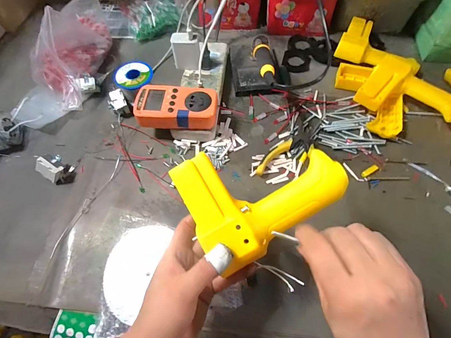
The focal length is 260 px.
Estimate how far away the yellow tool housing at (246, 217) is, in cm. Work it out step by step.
Opposite edges: (201, 248), (342, 165)
Actual size ≈ 16.5 cm
Size in pixels = √((342 − 201)² + (248 − 165)²) = 164 px
Distance from the camera = focal length × actual size / size in pixels = 260 × 16.5 / 164 = 26.2 cm
